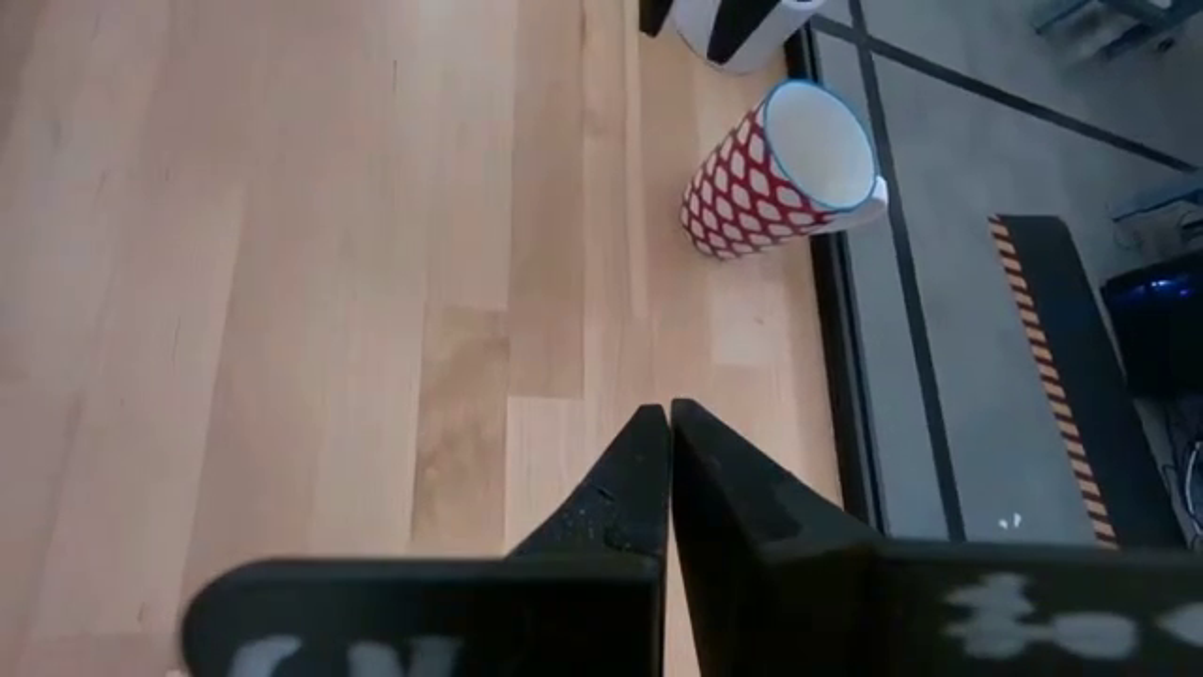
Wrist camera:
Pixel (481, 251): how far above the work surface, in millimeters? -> 0 mm.
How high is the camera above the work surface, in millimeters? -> 320 mm.
